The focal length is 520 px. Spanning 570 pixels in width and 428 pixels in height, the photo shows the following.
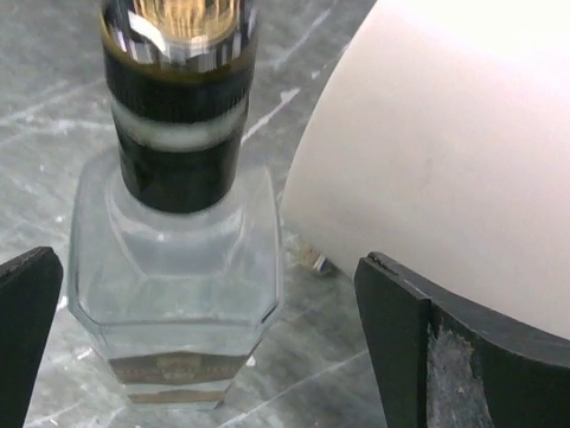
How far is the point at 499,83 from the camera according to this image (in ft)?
0.592

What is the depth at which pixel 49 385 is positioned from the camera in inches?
11.94

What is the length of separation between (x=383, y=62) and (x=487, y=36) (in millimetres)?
35

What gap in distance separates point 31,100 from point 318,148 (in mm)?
287

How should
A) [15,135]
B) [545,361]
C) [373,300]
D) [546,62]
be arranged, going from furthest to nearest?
[15,135]
[546,62]
[373,300]
[545,361]

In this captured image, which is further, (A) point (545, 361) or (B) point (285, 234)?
(B) point (285, 234)

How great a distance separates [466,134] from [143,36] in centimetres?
13.6

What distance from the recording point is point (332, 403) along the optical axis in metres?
0.333

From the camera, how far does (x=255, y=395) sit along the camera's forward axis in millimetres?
326

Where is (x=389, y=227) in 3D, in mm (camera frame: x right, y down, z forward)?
(44, 5, 227)

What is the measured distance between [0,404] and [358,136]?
156mm

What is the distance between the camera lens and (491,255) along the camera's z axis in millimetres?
202

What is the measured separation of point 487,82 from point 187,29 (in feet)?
0.425

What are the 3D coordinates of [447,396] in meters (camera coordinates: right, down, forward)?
(0.028, 0.032, 0.095)

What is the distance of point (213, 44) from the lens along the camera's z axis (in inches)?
3.35

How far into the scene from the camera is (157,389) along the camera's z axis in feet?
0.788

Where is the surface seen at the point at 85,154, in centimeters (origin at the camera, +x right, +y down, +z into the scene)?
(-15.5, -4.6, 38.3)

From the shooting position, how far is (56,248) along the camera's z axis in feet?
1.128

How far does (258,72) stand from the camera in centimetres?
45.4

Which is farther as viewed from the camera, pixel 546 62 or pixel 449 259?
pixel 449 259

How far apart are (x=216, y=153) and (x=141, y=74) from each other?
27 mm

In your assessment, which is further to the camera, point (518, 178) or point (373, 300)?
point (518, 178)

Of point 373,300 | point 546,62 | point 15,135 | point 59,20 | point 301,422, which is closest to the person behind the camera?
point 373,300
